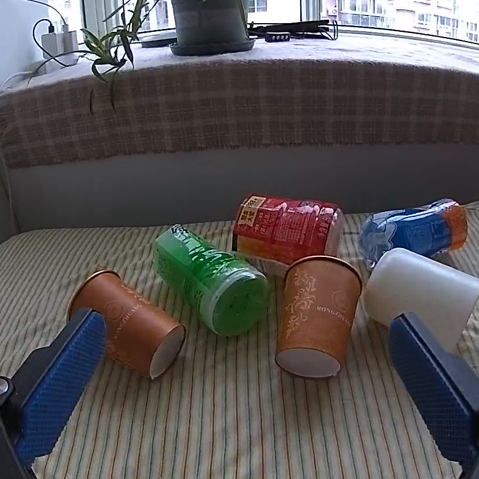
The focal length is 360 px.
Measured from the camera, the striped table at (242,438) is 9 in away.
Measured from the camera, the small orange paper cup at (126,331) is 10 in away.
Measured from the camera, the green cup at (210,279) is 11 in away.
Measured from the camera, the blue-orange cup at (412,230) is 13 in away.
Measured from the camera, the white cup at (424,297) is 10 in away.
Measured from the camera, the larger orange cup at (317,317) is 10 in away.
Between the red cup at (288,227) and the potted plant, the one more in the foreground is the red cup.
Measured end to end, the red cup at (288,227) is approximately 4 in.
